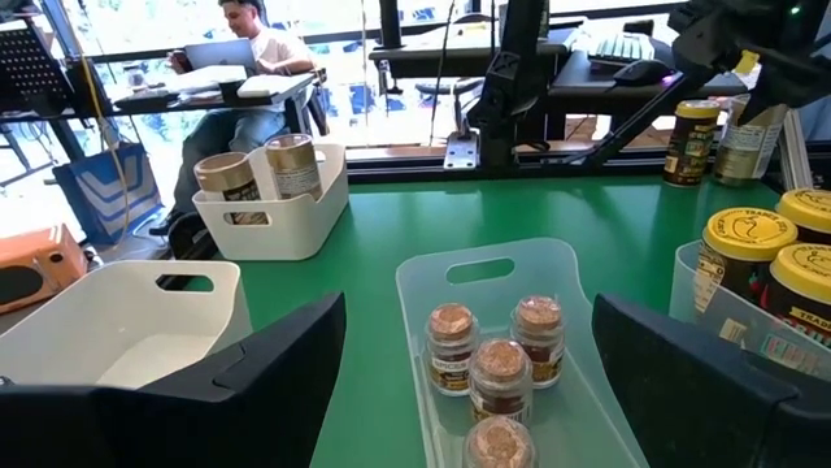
To aim the arm at the translucent tray at column 581, row 430, jog it 99mm right and 165mm down.
Moving straight along its axis, the tool tip reaches the level of the tan-lidded jar at column 451, row 324 after 152mm.
The gripper is lined up with the white bin at column 120, row 330 once it moves 278mm left and 149mm down.
Along the tool axis, the yellow-lidded jar at column 803, row 207 sits beyond the tool tip by 181mm.
The side offset from the fingertips to the yellow-lidded jar at column 803, row 207 works out to 253mm right.
The axial distance from the jaws to the translucent tray at column 581, row 430 is 126mm.
Projected onto the approach axis, the distance from the fingertips to the white bin at column 120, row 330 comes to 223mm.
